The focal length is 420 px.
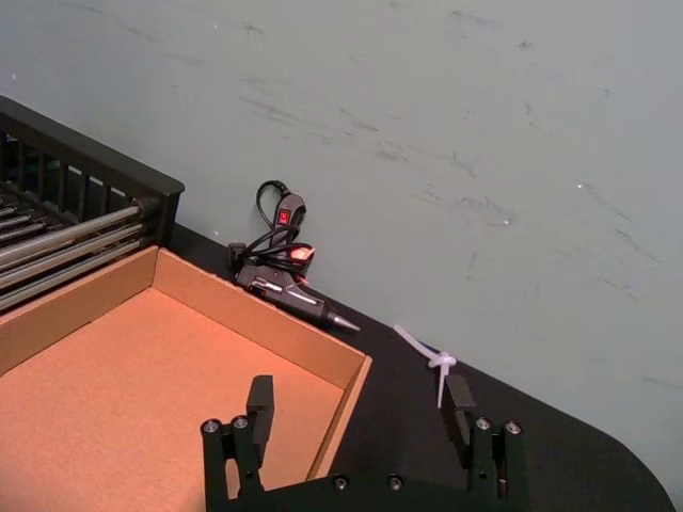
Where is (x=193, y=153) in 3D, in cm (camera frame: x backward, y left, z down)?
(-43.7, 15.7, -11.4)

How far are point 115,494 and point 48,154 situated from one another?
0.286 meters

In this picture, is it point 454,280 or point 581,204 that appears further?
point 454,280

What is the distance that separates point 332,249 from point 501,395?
0.218 m

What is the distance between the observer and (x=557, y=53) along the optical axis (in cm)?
31.3

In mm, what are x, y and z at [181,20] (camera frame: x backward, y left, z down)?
(-394, 153, -229)

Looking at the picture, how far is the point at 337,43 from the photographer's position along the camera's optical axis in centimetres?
35.7

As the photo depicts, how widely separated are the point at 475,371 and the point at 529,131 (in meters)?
0.234

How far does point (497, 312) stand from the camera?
39.8 cm

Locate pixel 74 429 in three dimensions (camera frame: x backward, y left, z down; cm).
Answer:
(-23.4, 15.2, 9.4)

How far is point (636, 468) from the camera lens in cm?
38.3

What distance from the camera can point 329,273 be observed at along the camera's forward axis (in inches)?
17.26

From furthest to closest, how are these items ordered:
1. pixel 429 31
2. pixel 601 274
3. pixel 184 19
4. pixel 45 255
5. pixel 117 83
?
pixel 117 83, pixel 184 19, pixel 601 274, pixel 429 31, pixel 45 255

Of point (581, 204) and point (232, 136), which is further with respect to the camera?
point (232, 136)

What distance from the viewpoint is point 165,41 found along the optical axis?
405mm

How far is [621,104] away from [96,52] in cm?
49.2

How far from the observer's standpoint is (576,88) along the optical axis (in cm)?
31.7

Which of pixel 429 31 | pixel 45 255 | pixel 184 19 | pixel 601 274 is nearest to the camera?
pixel 45 255

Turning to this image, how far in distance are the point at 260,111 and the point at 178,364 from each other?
24.2 centimetres

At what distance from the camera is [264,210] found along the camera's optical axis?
0.434 m

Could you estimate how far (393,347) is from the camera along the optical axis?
413mm

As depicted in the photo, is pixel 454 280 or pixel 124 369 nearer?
pixel 124 369

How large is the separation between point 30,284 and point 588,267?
41.4 cm
